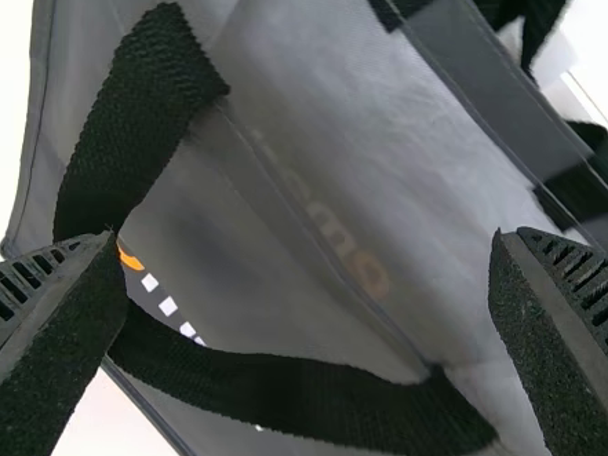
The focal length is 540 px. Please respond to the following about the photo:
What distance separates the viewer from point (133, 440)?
0.465 metres

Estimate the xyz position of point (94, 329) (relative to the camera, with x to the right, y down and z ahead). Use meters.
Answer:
(-0.040, 0.019, 0.106)

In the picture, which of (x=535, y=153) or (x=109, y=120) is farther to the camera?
(x=535, y=153)

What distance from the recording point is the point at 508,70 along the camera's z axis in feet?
0.690

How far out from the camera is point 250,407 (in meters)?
0.201

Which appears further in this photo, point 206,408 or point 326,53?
point 326,53

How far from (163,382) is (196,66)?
139 mm

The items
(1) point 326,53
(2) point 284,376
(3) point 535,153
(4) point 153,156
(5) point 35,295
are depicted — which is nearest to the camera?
(5) point 35,295

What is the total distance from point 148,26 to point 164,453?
1.382 feet

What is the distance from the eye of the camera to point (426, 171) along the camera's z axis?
26.6 centimetres

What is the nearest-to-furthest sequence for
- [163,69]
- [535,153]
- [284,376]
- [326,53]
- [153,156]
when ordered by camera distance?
[163,69] < [153,156] < [284,376] < [535,153] < [326,53]

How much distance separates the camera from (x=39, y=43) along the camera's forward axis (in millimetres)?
247

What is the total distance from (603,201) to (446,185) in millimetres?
73

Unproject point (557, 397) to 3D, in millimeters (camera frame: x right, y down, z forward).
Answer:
(39, 26, 81)

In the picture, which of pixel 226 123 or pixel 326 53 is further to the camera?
pixel 326 53

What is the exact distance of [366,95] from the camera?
0.860ft

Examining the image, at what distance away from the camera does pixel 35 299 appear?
9.3 centimetres

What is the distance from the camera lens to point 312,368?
183 millimetres

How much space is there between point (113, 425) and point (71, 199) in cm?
33.8

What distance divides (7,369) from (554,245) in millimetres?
95

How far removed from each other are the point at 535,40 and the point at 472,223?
0.093 meters

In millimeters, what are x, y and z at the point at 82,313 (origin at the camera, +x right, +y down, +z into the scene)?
(-40, 15, 101)

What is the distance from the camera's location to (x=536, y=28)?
0.208 meters
